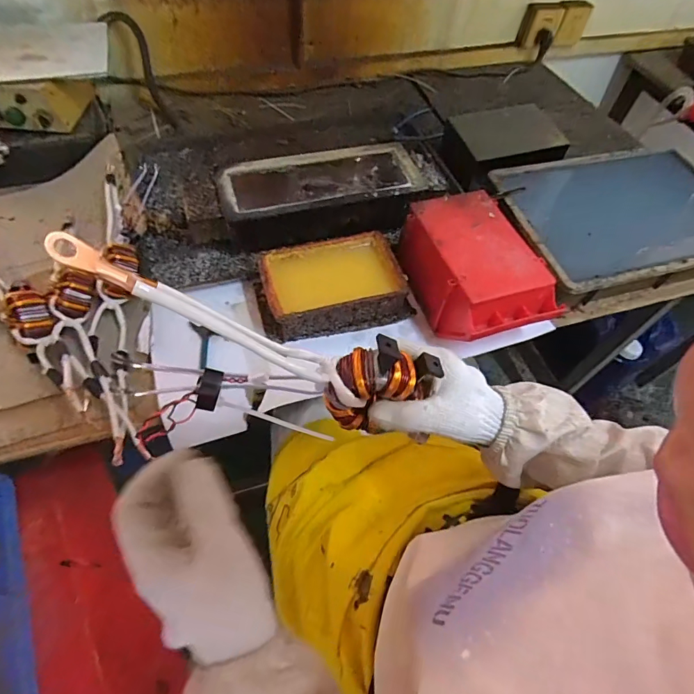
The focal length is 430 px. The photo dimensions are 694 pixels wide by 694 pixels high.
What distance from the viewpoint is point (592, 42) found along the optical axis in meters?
1.244

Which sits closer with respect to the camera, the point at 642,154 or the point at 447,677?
the point at 447,677

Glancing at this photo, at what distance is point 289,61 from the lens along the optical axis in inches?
40.60

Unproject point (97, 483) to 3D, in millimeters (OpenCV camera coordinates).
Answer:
(-343, 188, 587)

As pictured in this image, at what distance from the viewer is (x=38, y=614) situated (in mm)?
503

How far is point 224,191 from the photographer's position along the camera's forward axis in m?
0.699

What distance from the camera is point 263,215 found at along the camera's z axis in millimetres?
667

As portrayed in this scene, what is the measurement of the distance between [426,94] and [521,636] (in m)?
1.225

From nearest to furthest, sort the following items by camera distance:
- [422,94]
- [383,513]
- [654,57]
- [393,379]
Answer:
[393,379] < [383,513] < [422,94] < [654,57]

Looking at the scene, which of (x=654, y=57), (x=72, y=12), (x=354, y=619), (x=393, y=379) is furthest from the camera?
(x=654, y=57)

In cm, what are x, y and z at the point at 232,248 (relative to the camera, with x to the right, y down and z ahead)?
(-19.6, -16.9, 73.3)

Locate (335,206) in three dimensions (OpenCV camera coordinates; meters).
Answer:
(-0.019, -0.230, 0.701)

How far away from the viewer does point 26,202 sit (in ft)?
2.581

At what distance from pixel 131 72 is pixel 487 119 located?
780 millimetres

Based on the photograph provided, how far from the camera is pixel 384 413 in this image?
1.121 ft

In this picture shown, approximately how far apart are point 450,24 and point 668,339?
1077 mm

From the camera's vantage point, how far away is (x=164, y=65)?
960 millimetres

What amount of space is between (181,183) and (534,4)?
1.031 meters

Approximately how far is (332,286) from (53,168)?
643mm

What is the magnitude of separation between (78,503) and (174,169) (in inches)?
25.09

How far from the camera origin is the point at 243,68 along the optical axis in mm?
1021

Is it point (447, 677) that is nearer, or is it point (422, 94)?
point (447, 677)
